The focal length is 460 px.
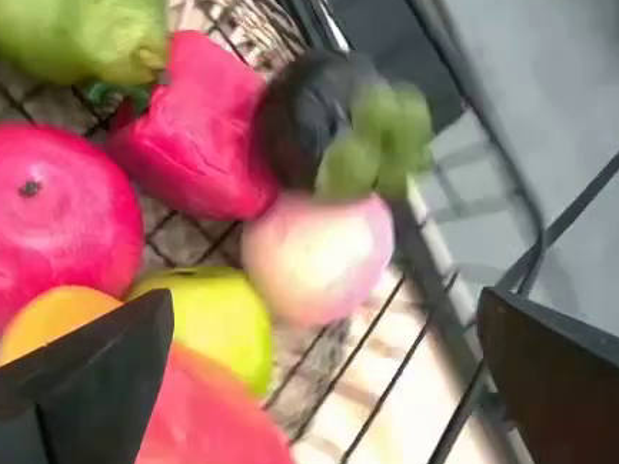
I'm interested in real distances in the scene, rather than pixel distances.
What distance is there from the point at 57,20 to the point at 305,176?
99 millimetres

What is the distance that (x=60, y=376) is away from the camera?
63 millimetres

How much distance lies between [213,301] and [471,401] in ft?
0.816

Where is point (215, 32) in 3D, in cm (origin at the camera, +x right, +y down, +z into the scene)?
(-5.4, -11.4, 26.1)

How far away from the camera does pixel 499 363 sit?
0.324 ft

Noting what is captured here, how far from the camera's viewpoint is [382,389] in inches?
12.90

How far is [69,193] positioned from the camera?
153 mm

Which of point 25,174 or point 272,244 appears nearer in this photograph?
point 25,174

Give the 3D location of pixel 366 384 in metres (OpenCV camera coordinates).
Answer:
(0.039, 0.105, 0.321)

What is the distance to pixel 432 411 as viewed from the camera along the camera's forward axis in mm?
352

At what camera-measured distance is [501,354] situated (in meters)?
0.098

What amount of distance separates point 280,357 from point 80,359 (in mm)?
222

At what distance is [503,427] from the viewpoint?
364 millimetres

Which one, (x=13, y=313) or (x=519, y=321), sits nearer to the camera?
(x=519, y=321)

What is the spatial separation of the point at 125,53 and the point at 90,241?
0.216ft

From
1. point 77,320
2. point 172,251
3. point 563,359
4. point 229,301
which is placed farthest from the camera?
point 172,251

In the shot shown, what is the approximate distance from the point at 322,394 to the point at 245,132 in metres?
0.183

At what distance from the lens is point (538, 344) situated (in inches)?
3.39

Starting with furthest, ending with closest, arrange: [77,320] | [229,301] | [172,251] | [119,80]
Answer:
1. [172,251]
2. [229,301]
3. [119,80]
4. [77,320]

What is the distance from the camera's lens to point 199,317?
0.187 meters

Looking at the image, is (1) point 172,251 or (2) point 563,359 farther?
(1) point 172,251

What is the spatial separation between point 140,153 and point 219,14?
0.426ft

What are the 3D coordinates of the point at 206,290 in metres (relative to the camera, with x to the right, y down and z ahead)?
(-0.044, 0.025, 0.194)
